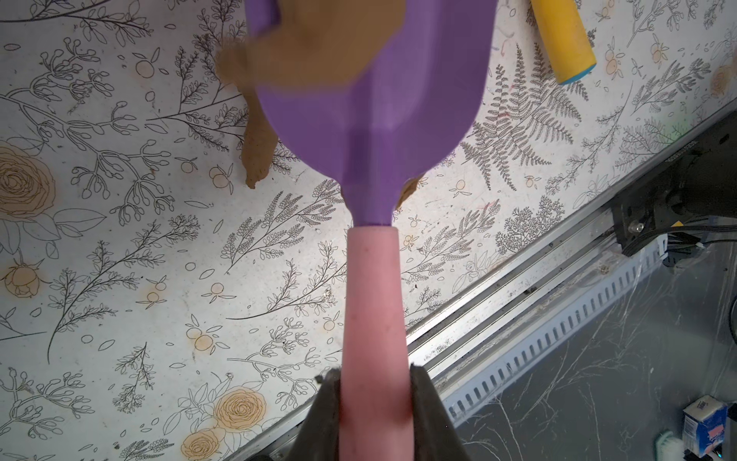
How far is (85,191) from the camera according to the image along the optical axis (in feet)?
0.52

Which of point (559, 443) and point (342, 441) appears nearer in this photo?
point (342, 441)

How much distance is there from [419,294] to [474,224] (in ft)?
0.26

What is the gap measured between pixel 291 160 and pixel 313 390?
0.608 ft

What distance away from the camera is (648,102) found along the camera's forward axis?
0.27 m

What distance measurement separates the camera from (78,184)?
0.16 m

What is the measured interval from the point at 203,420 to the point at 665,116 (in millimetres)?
523

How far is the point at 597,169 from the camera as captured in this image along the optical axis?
26.6 cm

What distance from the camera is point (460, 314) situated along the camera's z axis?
0.26 m

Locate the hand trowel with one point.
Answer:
[374,120]

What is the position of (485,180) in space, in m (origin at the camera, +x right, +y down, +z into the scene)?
(0.101, -0.043, 0.232)

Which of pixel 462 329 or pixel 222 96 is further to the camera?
pixel 462 329

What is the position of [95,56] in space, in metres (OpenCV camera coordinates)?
(-0.158, -0.093, 0.147)

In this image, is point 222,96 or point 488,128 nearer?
point 222,96

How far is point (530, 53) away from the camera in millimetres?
218

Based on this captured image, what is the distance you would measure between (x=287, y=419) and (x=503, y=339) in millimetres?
227

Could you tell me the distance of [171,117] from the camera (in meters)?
0.16

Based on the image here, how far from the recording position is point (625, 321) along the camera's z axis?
1.080ft
